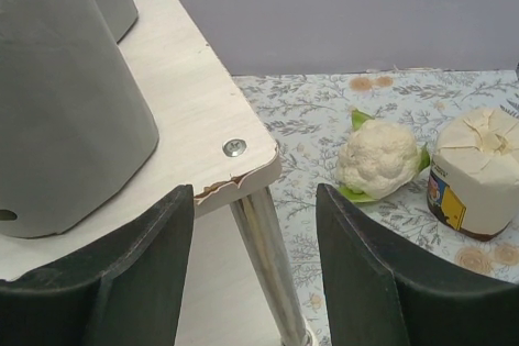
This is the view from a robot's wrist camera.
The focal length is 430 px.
Prompt: Could the gripper sweep through the whole left half of the photo and hit the cauliflower?
Response: No

Prompt: If a spotlight crossed the photo starting at the left edge, would it light the cauliflower after or before lighting the centre?
Response: After

